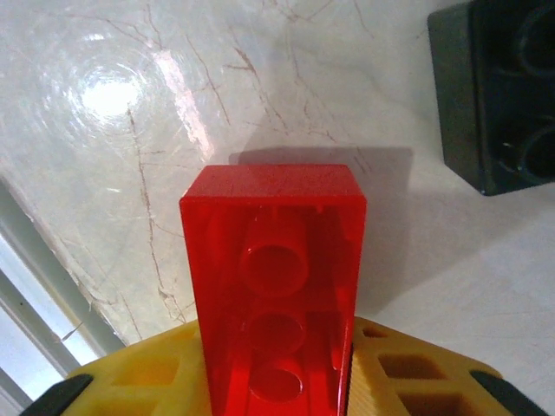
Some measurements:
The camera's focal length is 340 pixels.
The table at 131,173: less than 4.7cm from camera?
no

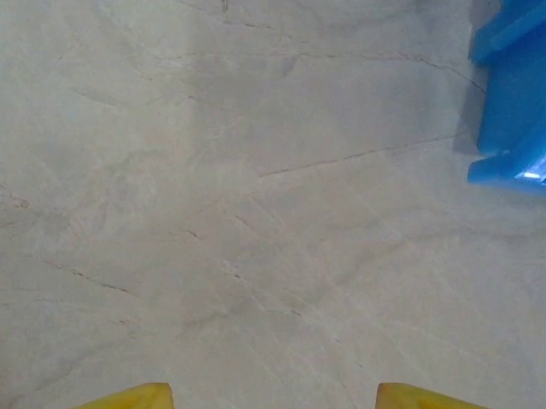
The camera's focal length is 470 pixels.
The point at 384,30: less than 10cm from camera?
no

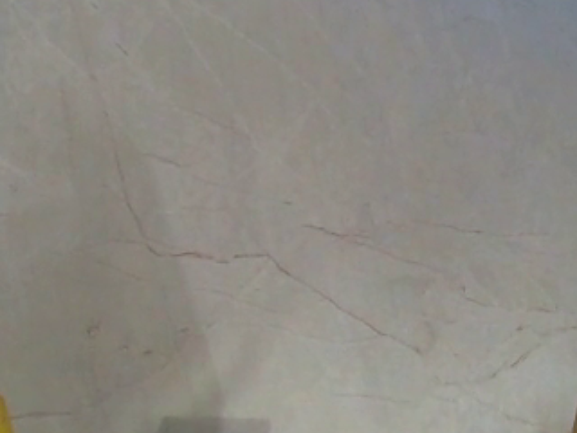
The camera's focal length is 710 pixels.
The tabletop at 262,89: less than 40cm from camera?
yes

